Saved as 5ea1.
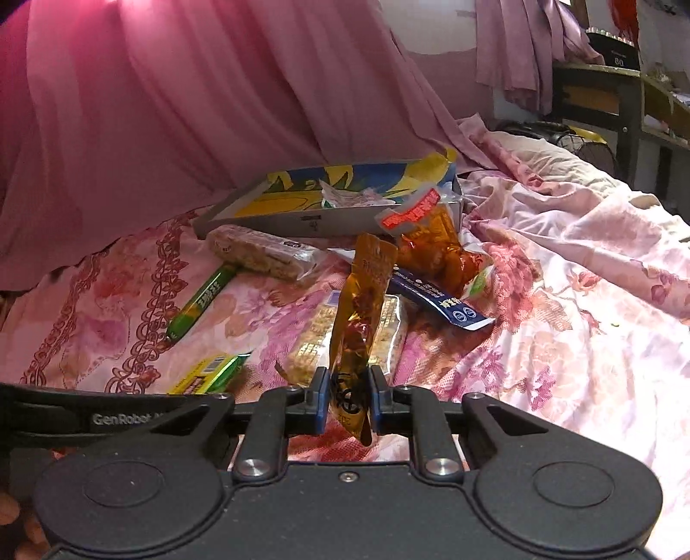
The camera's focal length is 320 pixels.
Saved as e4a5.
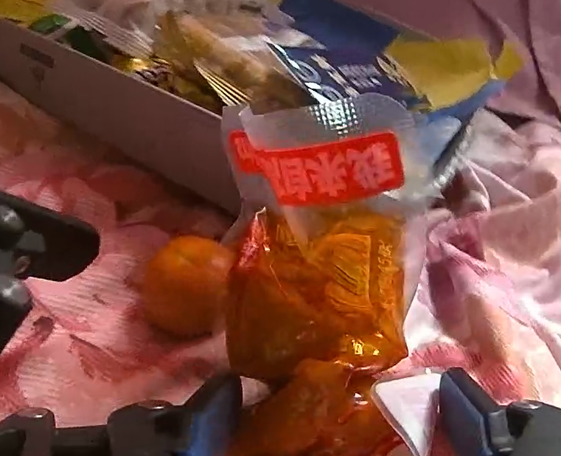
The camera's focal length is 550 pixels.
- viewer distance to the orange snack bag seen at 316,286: 0.135 metres
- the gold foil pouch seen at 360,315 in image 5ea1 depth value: 0.131 metres
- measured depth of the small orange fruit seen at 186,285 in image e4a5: 0.170 metres
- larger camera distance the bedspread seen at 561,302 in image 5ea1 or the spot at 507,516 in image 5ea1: the bedspread seen at 561,302 in image 5ea1
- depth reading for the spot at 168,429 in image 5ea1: 0.069 metres
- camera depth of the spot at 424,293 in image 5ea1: 0.264 metres
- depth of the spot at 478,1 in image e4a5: 0.493 metres
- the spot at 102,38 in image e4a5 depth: 0.228 metres
